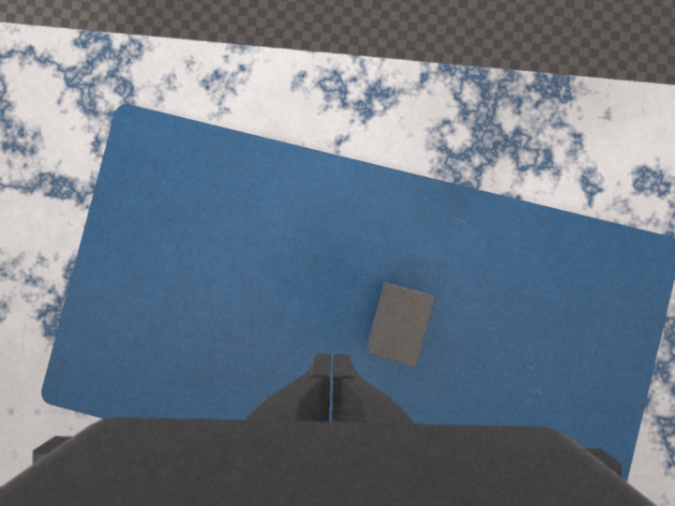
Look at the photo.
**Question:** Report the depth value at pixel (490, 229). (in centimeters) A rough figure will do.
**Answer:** 21

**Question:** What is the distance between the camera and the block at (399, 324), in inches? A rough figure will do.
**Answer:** 7

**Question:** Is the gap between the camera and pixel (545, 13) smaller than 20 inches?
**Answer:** No

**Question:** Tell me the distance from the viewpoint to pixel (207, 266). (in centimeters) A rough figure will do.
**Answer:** 21

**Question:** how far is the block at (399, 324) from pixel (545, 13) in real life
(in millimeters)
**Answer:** 1217

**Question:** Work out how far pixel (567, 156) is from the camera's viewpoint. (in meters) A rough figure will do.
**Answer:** 0.21

